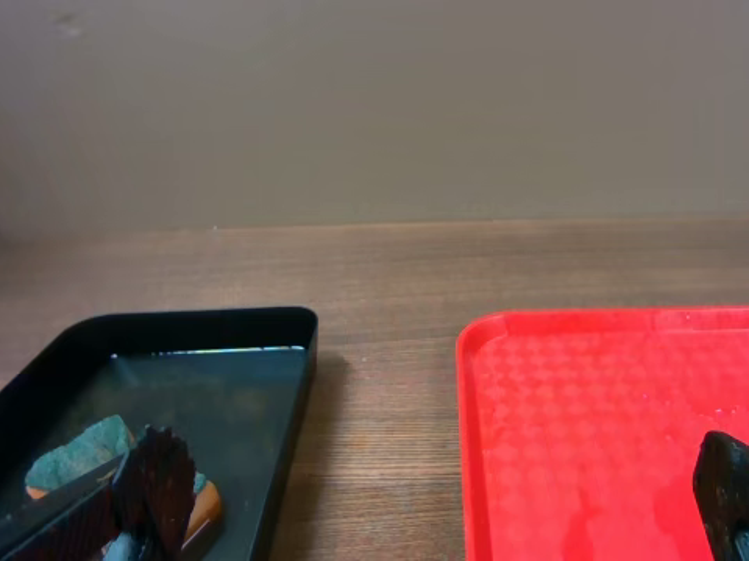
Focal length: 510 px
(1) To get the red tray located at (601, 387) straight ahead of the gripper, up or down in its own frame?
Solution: down
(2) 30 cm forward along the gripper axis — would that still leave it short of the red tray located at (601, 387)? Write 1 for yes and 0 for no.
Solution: 0
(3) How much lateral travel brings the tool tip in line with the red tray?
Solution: right 11.1 cm
